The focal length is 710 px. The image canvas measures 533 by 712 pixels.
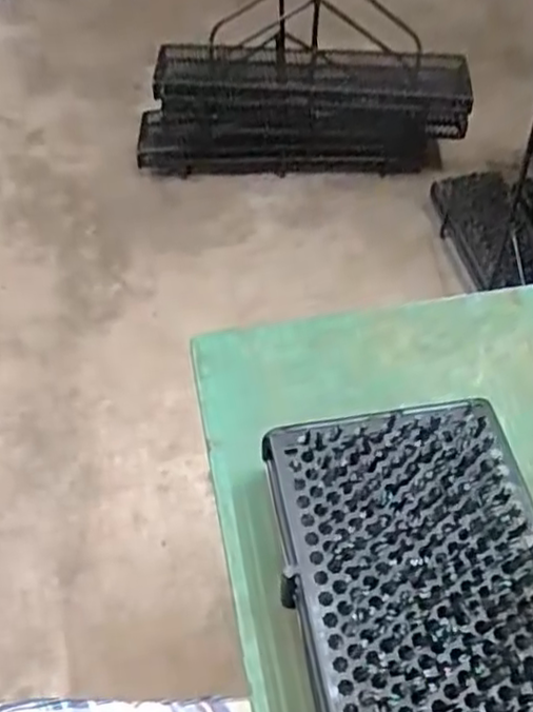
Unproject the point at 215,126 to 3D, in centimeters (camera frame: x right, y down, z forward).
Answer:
(-10.5, -47.8, 162.3)

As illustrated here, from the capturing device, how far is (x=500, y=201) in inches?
58.27

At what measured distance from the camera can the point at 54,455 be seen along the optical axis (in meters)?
1.239

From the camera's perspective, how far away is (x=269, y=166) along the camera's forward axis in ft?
5.568

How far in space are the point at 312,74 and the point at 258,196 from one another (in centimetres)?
26.2

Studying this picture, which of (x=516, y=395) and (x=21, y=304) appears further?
(x=21, y=304)

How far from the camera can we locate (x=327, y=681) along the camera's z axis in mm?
337

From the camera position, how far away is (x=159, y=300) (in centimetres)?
143.6

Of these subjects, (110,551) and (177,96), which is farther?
(177,96)

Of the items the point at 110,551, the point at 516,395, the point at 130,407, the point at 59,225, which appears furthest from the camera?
the point at 59,225

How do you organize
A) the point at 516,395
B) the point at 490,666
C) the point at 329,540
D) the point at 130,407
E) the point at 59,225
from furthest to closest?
the point at 59,225 > the point at 130,407 > the point at 516,395 > the point at 329,540 > the point at 490,666

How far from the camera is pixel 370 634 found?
1.149ft

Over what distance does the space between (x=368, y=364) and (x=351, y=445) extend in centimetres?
14.0

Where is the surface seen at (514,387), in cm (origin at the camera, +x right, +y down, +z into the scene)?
(19.0, 2.6, 53.5)

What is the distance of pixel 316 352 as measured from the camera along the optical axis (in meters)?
0.545

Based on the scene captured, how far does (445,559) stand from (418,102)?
134.3 centimetres

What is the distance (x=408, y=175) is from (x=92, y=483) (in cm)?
98.0

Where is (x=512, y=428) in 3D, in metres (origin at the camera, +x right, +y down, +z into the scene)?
(0.180, 0.054, 0.508)

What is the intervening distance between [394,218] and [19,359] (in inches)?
32.63

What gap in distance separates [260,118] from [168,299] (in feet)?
1.547

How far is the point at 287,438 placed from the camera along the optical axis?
42.5cm

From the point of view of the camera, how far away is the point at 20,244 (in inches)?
62.39

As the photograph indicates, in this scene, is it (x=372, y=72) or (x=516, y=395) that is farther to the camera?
(x=372, y=72)
